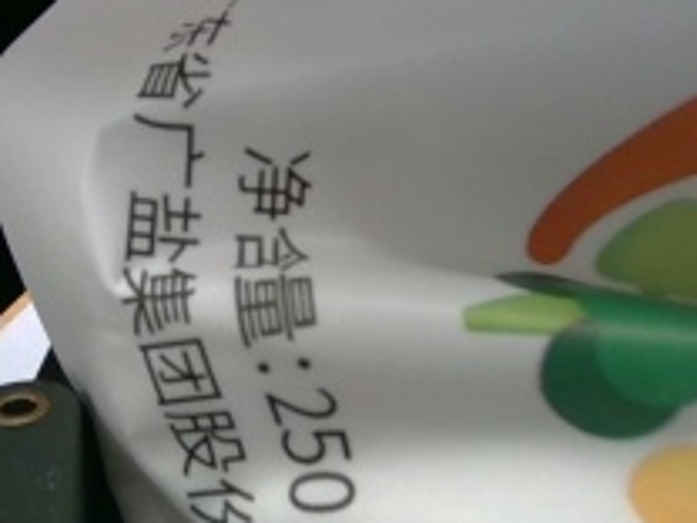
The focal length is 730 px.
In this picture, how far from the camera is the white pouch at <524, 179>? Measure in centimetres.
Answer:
6.9 cm.
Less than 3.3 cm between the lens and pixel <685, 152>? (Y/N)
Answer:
N.
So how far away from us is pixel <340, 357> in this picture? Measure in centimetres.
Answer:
6.9 cm.
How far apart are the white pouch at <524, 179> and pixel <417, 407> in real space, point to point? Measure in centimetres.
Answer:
2.3 cm.
